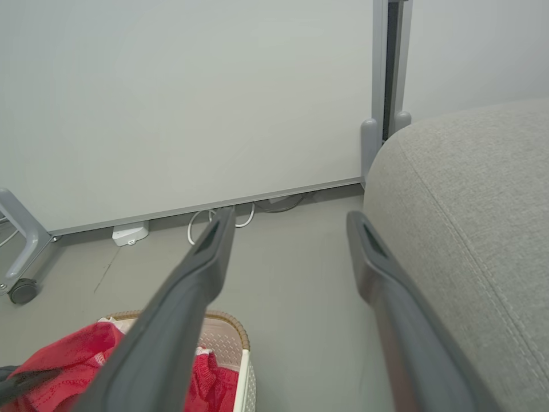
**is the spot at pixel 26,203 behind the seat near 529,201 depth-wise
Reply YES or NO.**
YES.

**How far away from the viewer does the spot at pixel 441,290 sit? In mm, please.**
227 millimeters.

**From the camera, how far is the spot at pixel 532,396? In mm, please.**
144 millimeters.

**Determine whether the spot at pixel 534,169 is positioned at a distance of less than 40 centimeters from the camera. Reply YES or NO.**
YES.

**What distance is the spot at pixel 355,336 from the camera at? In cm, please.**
50.6 centimeters.

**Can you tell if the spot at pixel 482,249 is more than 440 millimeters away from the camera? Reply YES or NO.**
NO.

